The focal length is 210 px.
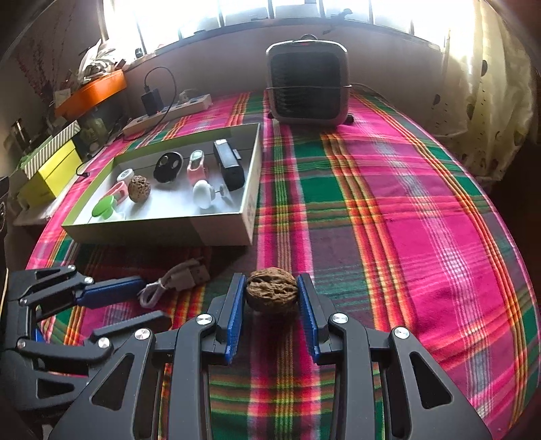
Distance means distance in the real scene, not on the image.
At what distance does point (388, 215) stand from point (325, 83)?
0.192 meters

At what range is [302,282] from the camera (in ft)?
0.361

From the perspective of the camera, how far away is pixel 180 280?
0.443ft

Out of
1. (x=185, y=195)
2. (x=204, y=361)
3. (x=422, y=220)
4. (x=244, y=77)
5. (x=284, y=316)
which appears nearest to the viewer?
(x=204, y=361)

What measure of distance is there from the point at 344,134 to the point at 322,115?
4.0cm

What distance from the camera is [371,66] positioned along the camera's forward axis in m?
0.408

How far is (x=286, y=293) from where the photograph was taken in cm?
10.7

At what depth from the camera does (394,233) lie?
0.148 metres

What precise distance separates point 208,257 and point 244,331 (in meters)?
0.065

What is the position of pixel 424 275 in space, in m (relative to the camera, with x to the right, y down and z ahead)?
(0.115, 0.036, 0.120)

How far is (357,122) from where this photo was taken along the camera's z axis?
28.8 cm

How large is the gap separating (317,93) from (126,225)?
0.271m

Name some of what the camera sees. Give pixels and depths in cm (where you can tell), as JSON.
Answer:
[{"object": "plaid-covered counter", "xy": [389, 210], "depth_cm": 16.3}, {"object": "green-edged tray", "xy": [252, 190]}, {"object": "walnut", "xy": [271, 292], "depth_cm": 10.5}, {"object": "grey fan heater", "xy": [307, 87], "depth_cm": 23.1}]

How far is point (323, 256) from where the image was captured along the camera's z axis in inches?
5.71

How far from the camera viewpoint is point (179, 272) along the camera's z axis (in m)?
0.134

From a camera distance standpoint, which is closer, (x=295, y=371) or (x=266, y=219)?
(x=295, y=371)

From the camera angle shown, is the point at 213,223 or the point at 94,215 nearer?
the point at 213,223

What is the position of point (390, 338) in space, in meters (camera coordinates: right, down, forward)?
(0.049, 0.045, 0.065)
